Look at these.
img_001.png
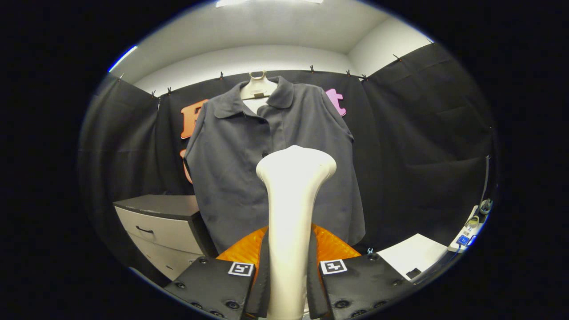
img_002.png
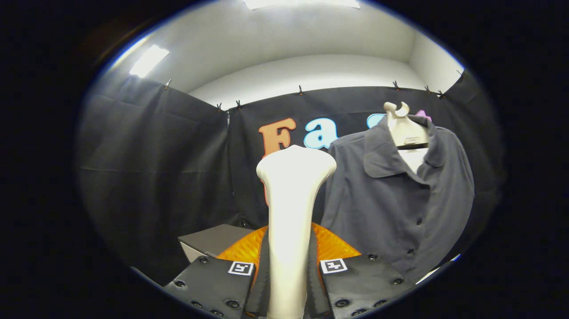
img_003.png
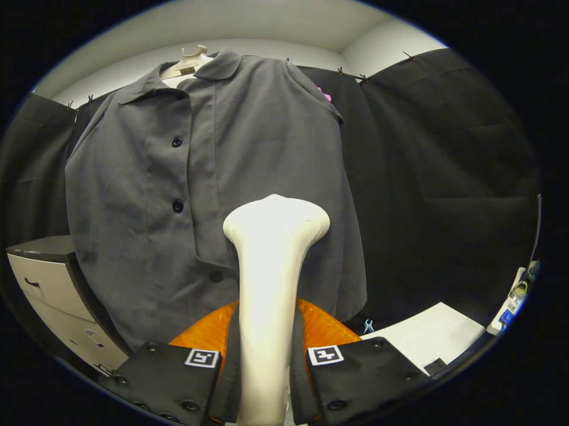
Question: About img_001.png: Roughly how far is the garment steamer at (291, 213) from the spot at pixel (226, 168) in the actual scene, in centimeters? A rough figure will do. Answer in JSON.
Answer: {"value_cm": 30}

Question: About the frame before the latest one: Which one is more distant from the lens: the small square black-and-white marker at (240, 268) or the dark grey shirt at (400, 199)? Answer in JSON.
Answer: {"value": "dark grey shirt"}

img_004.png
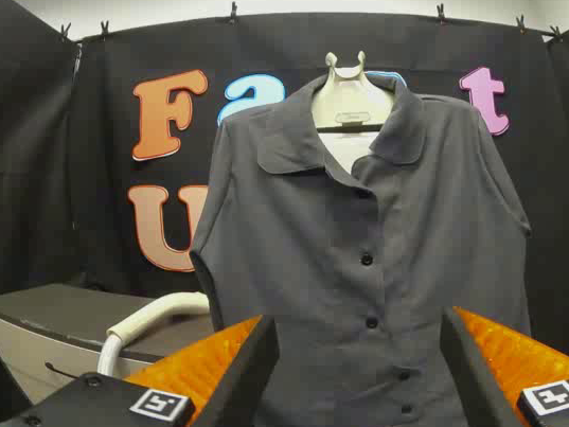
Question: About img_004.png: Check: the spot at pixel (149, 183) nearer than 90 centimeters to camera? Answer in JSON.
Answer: {"value": false}

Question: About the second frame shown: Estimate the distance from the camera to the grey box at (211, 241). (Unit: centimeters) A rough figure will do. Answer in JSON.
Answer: {"value_cm": 49}

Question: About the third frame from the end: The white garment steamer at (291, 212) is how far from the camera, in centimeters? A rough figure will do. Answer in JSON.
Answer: {"value_cm": 11}

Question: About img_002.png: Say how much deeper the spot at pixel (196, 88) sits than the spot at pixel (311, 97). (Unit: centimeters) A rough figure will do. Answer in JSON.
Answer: {"value_cm": 138}

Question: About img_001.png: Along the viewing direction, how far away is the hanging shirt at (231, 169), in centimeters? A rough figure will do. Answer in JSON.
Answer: {"value_cm": 36}

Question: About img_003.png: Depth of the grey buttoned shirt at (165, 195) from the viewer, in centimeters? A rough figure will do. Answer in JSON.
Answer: {"value_cm": 22}

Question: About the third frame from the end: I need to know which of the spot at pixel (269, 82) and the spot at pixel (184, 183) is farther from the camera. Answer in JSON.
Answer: {"value": "spot at pixel (269, 82)"}

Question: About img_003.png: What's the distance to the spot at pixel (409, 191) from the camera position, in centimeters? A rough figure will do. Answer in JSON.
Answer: {"value_cm": 95}

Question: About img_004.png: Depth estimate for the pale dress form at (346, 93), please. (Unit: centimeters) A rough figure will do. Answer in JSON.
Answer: {"value_cm": 52}

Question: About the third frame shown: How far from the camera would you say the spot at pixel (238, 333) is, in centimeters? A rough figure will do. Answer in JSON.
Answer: {"value_cm": 9}

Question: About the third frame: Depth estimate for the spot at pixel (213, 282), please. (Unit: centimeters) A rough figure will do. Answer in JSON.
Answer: {"value_cm": 23}

